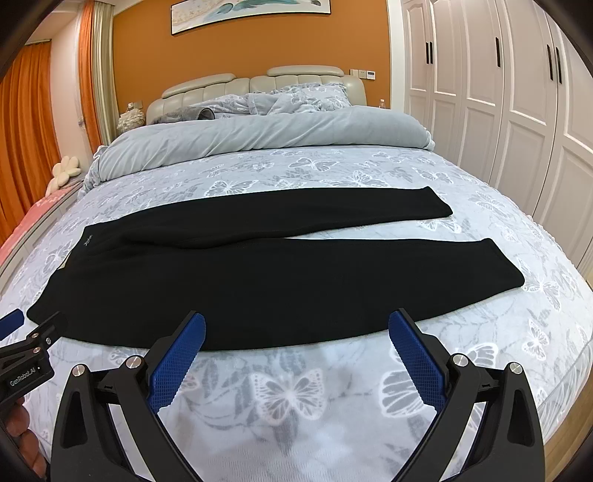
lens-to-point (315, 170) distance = 62.8 cm
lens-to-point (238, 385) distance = 18.8 cm
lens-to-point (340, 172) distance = 60.5 cm
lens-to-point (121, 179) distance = 82.7 cm
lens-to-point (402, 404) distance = 16.0 cm
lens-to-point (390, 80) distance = 169.5 cm
